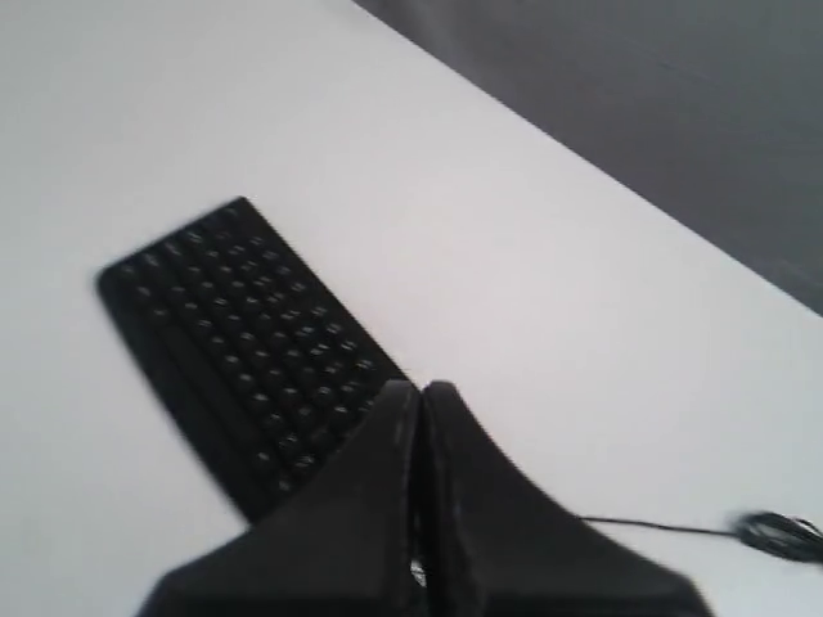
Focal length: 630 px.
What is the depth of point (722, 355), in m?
0.518
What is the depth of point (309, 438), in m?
0.432
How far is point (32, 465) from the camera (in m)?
0.432
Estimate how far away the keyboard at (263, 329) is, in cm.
45.7
